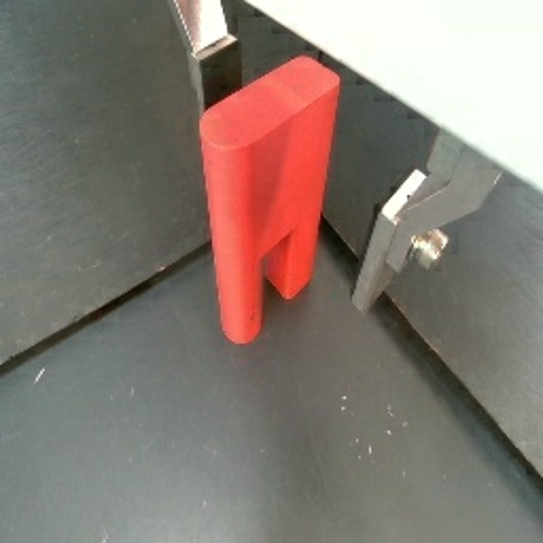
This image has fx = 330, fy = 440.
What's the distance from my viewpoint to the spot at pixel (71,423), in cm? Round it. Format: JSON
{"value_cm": 17}
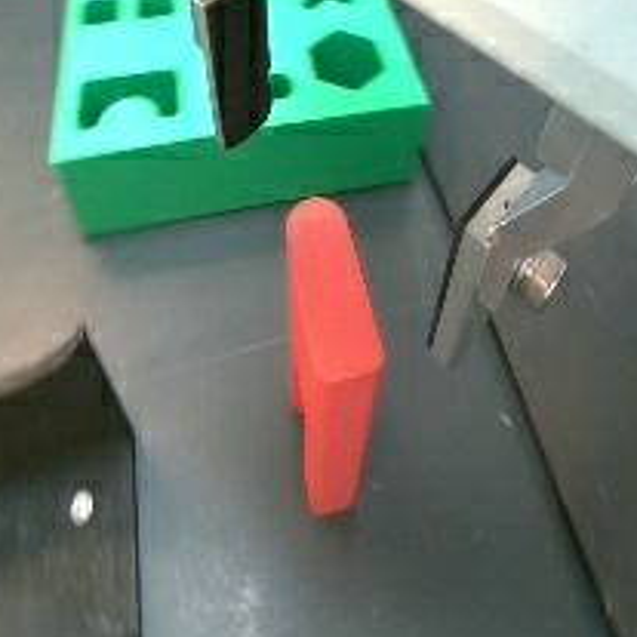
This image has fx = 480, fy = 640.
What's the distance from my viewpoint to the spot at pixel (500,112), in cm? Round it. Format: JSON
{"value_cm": 30}
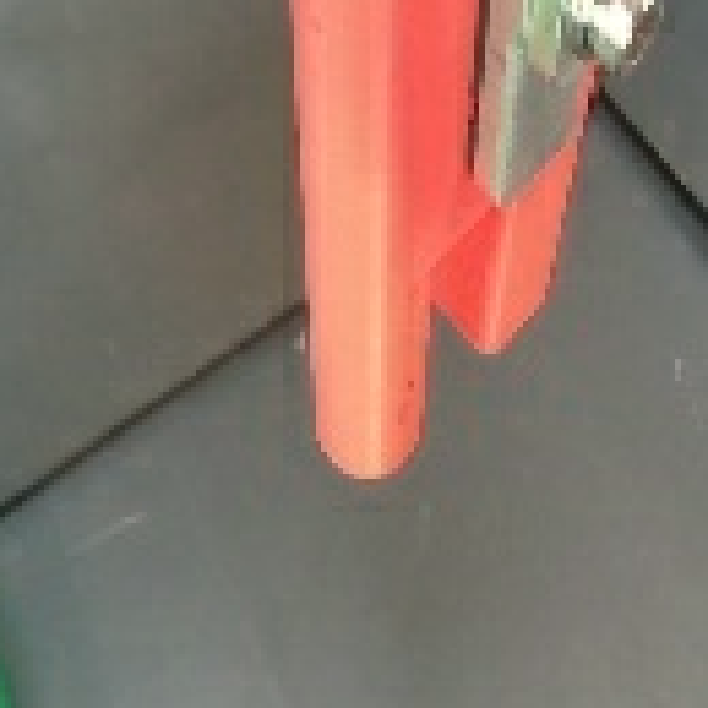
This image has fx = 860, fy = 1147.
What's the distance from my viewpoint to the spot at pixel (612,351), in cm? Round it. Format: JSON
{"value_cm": 37}
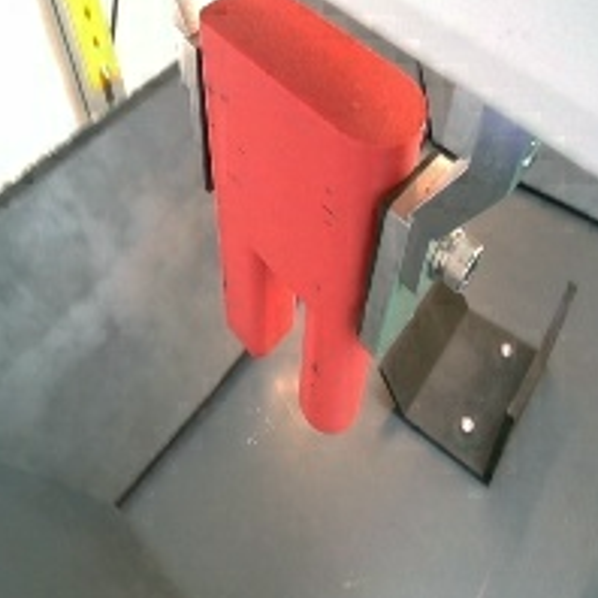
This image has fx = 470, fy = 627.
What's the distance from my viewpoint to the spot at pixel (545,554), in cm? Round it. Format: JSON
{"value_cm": 35}
